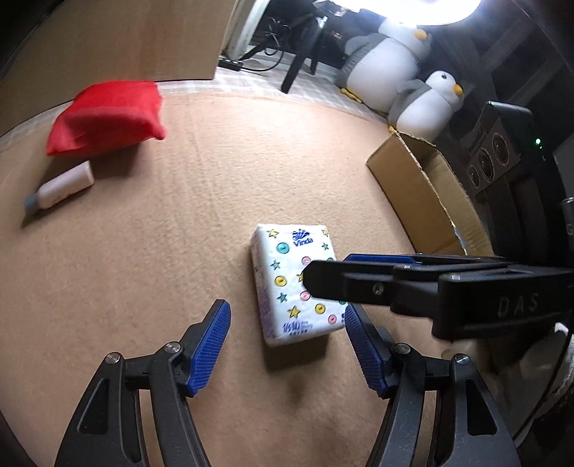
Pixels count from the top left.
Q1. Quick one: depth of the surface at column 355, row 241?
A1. 0.205 meters

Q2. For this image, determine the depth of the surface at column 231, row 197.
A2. 0.168 meters

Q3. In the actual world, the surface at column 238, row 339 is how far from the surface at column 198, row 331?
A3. 0.049 meters

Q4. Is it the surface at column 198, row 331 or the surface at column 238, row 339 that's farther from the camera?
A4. the surface at column 238, row 339

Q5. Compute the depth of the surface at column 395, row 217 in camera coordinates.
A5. 0.253 meters

